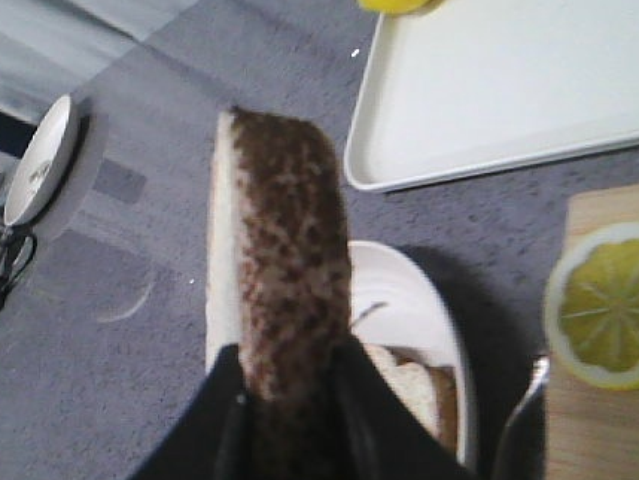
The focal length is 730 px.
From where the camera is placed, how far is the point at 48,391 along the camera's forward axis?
0.72m

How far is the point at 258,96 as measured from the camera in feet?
1.99

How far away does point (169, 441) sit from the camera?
0.09 m

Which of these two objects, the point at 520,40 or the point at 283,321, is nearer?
the point at 283,321

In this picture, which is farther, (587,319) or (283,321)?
(587,319)

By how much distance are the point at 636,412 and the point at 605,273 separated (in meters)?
0.05

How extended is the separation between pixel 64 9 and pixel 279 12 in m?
0.44

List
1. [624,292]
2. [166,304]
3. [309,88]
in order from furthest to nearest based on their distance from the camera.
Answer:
[166,304] > [309,88] > [624,292]

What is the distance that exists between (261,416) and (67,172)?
978 millimetres

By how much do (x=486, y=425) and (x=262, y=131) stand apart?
216mm

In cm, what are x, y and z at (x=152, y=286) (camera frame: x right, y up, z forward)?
(-14.1, -4.0, 61.9)

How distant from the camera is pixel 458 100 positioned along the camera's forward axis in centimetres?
39.2

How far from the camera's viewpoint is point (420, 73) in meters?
0.43

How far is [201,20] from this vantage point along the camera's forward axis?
805mm

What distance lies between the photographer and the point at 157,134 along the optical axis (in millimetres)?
775

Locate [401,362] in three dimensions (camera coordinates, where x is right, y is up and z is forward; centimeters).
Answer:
(3.5, -5.2, 32.1)

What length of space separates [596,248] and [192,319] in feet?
1.09

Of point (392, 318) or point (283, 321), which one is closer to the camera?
point (283, 321)

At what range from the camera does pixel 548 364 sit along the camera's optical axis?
0.885 feet

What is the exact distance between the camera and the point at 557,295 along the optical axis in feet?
0.89

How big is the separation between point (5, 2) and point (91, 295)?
19.12 inches

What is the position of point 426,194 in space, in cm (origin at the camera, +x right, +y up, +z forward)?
(5.6, 2.4, 38.5)

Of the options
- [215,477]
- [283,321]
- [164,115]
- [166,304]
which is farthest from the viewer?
[164,115]
